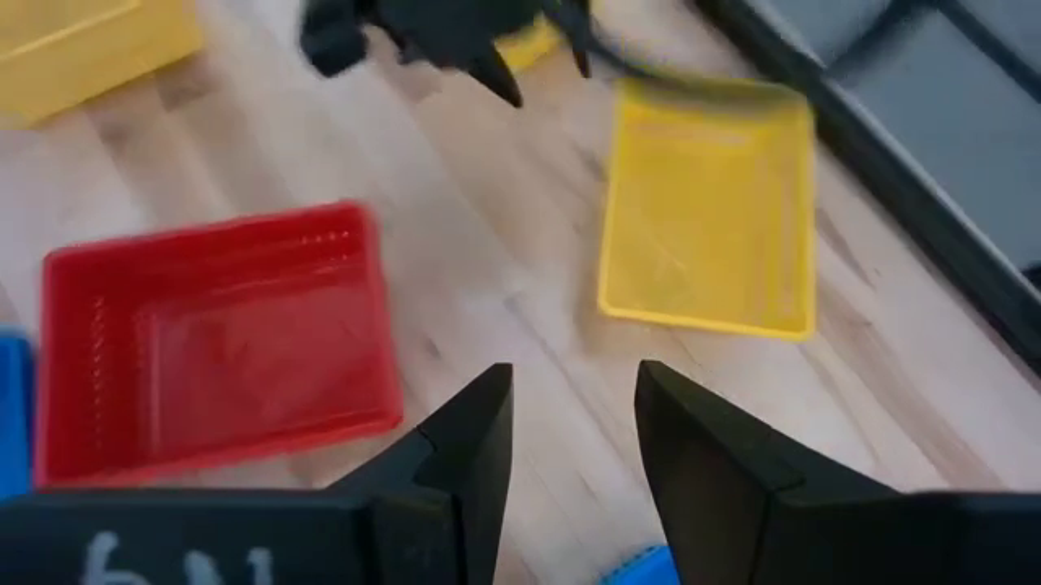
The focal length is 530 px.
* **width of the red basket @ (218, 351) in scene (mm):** 152
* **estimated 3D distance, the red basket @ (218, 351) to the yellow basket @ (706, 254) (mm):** 301
